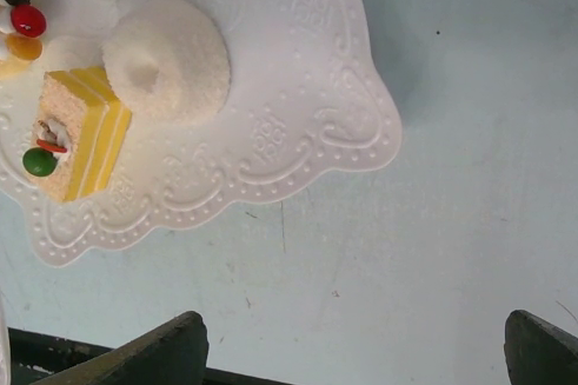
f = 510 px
After exchanging the two side halves of this picture, would the right half contain the yellow cake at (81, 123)?
A) yes
B) no
Answer: A
If a waterline drawn on the image rose steadily from its bottom edge, which of the yellow cake or the donut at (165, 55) would it reach last?
A) the donut
B) the yellow cake
Answer: A
Which side border of the image, left or right, has less space between it and the yellow cake?
A) left
B) right
Answer: A
Which way should the gripper drift, left or right, to steer clear of the donut?
A) left
B) right
Answer: B
With y measured upward from the image's bottom edge, is the y of the donut greater than the y of the yellow cake?
A) yes
B) no
Answer: A
